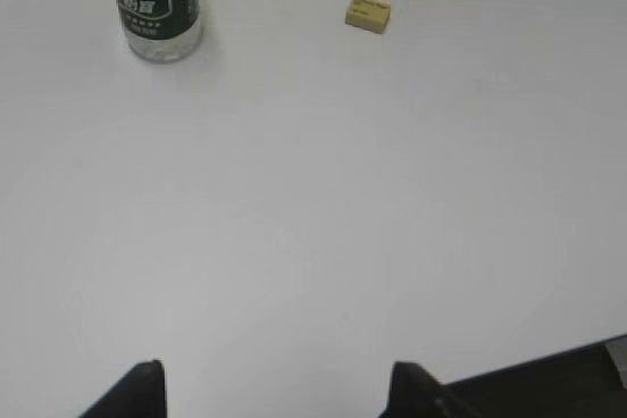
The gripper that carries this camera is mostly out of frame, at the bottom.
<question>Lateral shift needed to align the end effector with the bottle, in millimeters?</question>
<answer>75 millimetres to the left.</answer>
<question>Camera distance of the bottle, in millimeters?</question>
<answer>396 millimetres.</answer>
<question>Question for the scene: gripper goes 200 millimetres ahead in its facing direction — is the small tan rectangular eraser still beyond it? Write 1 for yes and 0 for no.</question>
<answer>1</answer>
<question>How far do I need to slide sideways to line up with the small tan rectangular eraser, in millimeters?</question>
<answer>79 millimetres to the right.</answer>
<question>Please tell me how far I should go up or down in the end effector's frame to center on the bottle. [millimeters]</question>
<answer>80 millimetres up.</answer>
